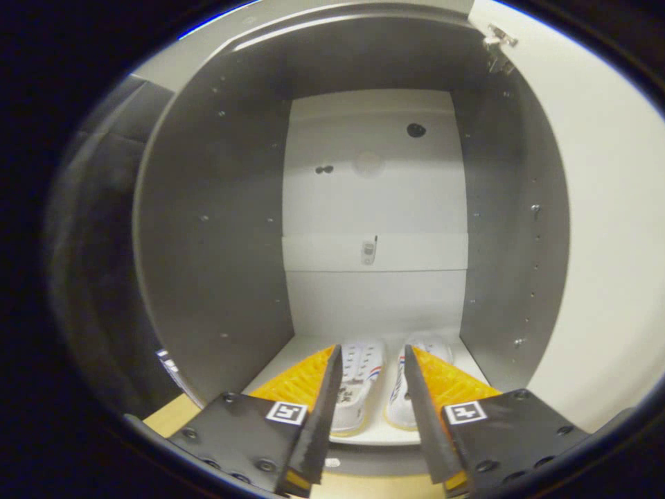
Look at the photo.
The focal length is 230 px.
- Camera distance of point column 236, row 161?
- 11.2 in
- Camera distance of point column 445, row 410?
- 2.2 in
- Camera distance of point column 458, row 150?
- 13.7 in
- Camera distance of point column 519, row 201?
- 7.0 in
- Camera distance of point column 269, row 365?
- 12.8 in
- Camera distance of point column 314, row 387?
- 3.6 in
